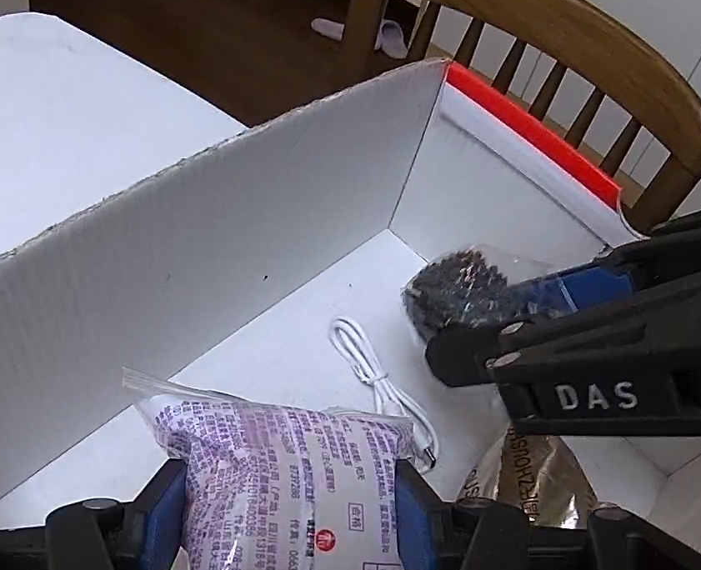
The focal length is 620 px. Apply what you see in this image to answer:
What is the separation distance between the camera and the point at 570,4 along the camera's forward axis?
1.986 feet

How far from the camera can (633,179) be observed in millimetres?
1718

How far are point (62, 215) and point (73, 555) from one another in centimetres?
25.6

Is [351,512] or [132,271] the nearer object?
[351,512]

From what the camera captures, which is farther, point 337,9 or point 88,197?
point 337,9

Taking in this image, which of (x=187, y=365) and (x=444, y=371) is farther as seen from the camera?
(x=187, y=365)

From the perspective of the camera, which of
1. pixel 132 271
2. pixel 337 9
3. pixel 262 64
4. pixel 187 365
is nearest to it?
pixel 132 271

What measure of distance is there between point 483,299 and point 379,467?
0.086 metres

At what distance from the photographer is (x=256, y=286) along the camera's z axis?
0.260 m

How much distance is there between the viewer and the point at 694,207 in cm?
161.9

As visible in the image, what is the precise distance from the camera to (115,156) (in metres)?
0.331

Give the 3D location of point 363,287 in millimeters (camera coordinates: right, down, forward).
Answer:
(6, 1, 306)

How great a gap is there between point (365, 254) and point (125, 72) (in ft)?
0.695

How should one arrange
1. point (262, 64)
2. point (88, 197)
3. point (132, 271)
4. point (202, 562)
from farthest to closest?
1. point (262, 64)
2. point (88, 197)
3. point (132, 271)
4. point (202, 562)

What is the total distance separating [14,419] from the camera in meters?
0.179

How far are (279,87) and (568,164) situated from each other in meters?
1.635

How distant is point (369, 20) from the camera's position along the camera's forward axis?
2.279 ft

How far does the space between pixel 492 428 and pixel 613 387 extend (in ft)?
0.537

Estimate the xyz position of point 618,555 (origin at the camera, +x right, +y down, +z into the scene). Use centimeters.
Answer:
(4.0, 3.9, 8.0)

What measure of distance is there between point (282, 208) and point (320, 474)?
0.129m

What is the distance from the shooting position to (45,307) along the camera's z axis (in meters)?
0.163

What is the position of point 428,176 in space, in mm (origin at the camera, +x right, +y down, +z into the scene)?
(38, -52, 296)

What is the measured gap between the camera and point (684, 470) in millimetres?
264
